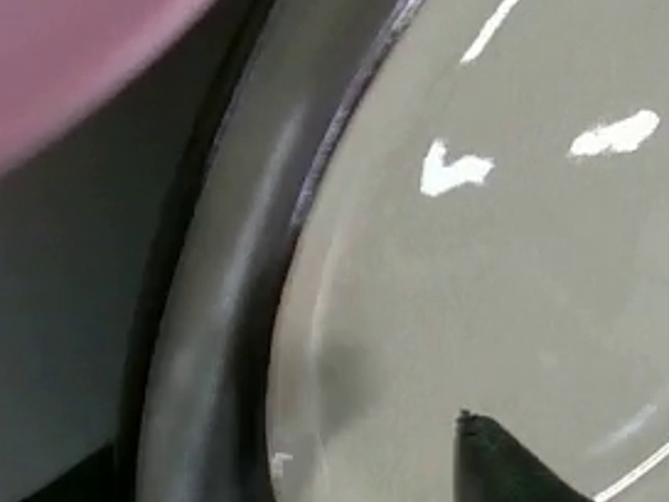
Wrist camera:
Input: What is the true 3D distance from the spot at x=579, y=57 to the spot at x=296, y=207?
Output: 63mm
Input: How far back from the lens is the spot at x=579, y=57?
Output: 148mm
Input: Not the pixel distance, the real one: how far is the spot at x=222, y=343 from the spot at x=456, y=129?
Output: 51mm
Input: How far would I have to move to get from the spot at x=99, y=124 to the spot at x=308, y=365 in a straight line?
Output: 46mm
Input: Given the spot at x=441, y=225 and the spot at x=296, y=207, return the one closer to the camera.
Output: The spot at x=296, y=207
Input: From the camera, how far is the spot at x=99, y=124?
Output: 116mm
